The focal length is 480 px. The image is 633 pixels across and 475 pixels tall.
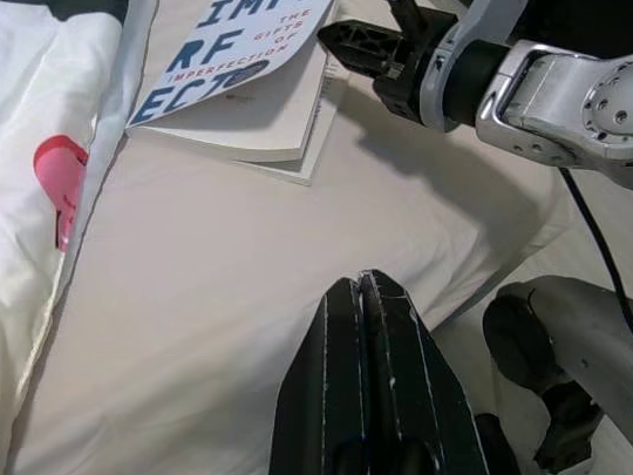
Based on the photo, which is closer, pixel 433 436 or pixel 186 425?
pixel 433 436

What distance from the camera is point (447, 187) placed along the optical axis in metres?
0.363

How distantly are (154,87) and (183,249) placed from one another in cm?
15.0

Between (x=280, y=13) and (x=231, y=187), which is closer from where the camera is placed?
(x=231, y=187)

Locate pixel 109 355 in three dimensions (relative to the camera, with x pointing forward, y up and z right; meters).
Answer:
(0.264, -0.065, -0.112)

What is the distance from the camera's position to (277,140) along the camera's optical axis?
342 millimetres

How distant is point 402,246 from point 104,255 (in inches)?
7.56

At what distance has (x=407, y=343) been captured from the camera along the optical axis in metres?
0.077

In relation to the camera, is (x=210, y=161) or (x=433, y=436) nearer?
(x=433, y=436)

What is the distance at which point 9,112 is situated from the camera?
285 mm

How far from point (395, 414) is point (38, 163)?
0.896ft

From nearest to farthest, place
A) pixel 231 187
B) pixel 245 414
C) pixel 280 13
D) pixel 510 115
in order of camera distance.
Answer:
pixel 510 115
pixel 245 414
pixel 231 187
pixel 280 13

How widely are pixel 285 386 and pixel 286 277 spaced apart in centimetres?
22.5

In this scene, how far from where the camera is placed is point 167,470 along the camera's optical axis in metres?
0.277

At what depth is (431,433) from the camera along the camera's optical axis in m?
0.065

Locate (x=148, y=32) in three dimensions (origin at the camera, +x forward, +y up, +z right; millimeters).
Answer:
(406, 170, -139)

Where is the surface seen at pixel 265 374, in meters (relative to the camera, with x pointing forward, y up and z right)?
(0.292, -0.083, -0.030)

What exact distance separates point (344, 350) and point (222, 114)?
0.308 metres

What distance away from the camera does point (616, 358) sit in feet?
1.069

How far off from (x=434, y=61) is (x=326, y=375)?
248 millimetres

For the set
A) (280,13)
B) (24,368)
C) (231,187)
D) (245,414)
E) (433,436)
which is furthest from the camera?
(280,13)

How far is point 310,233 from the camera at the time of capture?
0.324 meters

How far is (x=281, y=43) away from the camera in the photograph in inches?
13.56
